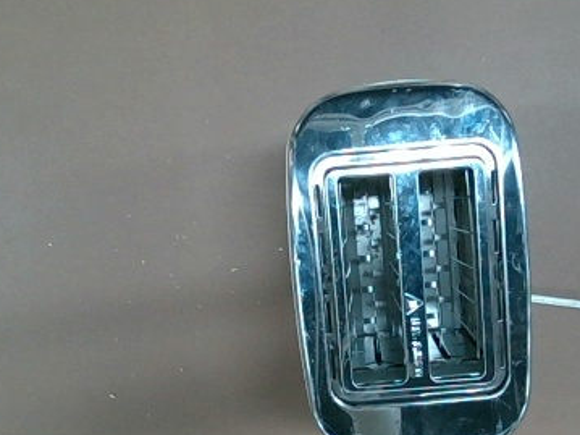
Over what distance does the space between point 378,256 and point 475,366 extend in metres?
0.14

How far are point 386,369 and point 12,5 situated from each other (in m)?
0.47

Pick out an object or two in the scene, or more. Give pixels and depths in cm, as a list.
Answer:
- toaster (407, 291): 40.5 cm

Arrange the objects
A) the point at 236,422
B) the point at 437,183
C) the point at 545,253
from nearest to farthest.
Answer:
the point at 437,183 → the point at 545,253 → the point at 236,422

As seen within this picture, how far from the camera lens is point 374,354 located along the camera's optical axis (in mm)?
457

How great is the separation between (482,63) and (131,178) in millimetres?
340

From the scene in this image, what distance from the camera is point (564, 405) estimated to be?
22.22 inches

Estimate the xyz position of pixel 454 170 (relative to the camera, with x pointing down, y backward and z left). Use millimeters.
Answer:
(-31, -413, -110)

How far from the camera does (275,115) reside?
23.22 inches

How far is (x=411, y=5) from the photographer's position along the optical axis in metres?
0.57

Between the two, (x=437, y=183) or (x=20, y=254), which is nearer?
(x=437, y=183)

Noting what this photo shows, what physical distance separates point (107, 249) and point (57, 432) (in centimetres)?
18.8

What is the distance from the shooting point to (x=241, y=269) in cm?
59.6

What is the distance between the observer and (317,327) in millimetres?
411

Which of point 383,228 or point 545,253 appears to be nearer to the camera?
point 383,228

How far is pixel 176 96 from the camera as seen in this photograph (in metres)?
0.60

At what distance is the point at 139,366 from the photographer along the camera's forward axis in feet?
2.00

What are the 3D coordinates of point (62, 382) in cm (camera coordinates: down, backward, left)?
(16.0, -61.6, 21.9)
